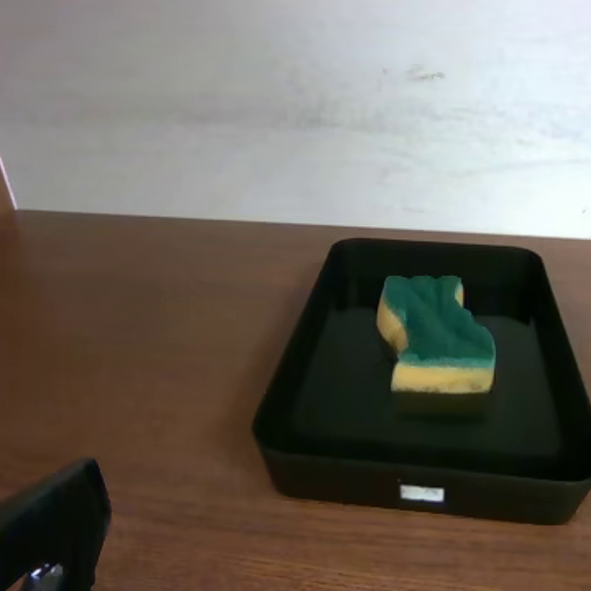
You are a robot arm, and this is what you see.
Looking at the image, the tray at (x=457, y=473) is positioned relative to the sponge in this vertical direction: down.
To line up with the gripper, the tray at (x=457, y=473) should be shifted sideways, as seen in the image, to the left.
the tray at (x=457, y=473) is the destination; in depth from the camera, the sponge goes closer
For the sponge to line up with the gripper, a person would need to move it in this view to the left.
